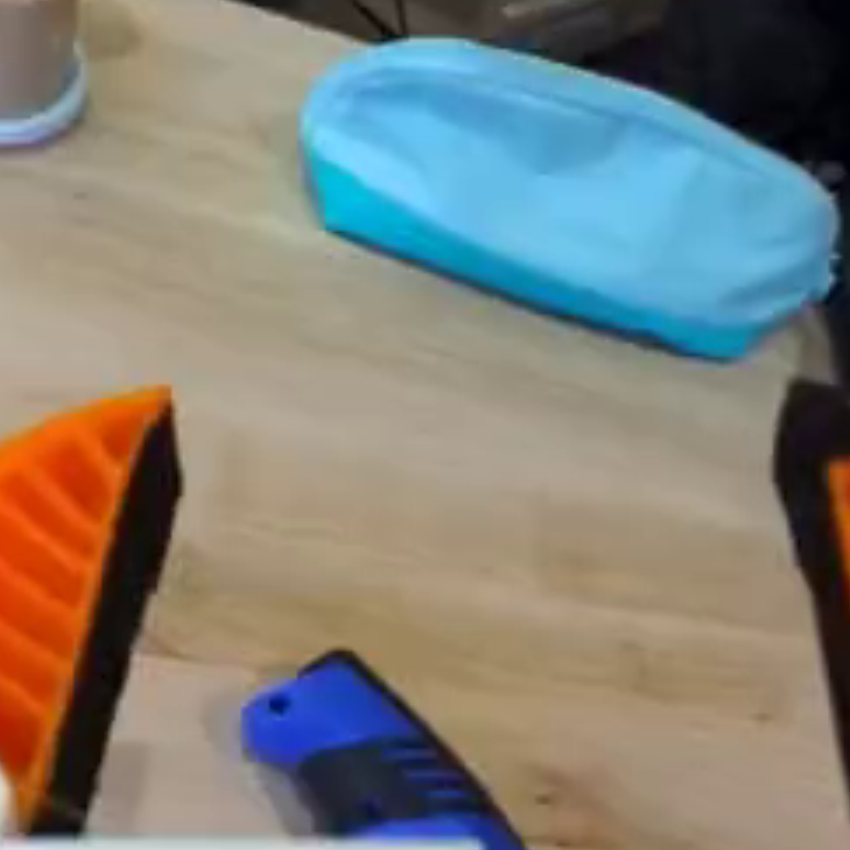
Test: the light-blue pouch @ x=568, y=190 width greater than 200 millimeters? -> Nope
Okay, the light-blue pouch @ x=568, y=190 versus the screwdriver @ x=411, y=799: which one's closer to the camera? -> Looks like the screwdriver.
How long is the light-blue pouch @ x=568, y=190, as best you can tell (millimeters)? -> That's around 240 millimeters.
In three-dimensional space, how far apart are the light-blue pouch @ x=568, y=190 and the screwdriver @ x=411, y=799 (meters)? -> 0.256 meters or so.
